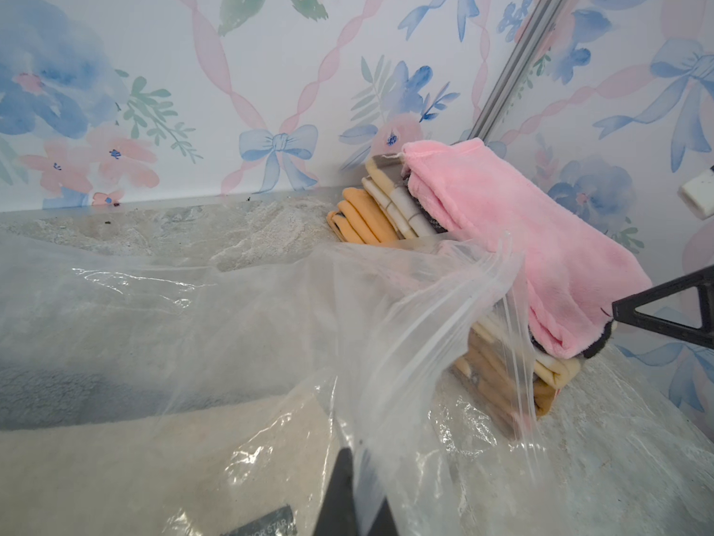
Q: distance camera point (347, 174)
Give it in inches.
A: 27.1 in
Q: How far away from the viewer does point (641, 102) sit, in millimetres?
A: 562 mm
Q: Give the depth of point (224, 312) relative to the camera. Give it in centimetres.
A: 39.4 cm
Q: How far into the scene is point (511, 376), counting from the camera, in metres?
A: 0.396 m
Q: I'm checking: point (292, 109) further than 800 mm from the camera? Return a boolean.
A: False
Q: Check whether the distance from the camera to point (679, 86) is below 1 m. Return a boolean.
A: True
